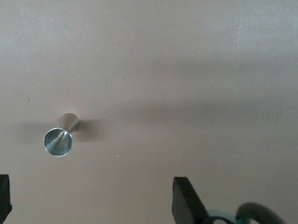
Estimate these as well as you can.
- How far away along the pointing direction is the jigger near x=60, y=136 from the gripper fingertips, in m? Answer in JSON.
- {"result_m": 0.318}
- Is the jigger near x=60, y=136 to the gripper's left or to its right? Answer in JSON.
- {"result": "left"}
